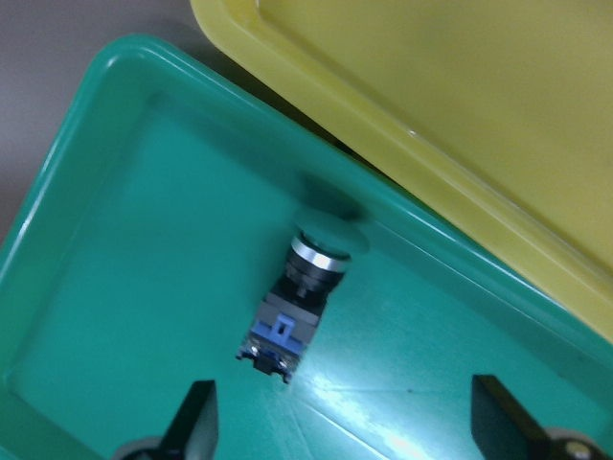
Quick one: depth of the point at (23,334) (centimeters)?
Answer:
26.3
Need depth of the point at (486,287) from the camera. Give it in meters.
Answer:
0.221
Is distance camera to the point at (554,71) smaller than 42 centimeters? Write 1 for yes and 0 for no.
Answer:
1
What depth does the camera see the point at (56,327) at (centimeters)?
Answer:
26.1
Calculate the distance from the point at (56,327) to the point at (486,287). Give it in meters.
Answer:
0.242
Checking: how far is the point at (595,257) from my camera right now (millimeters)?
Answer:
212
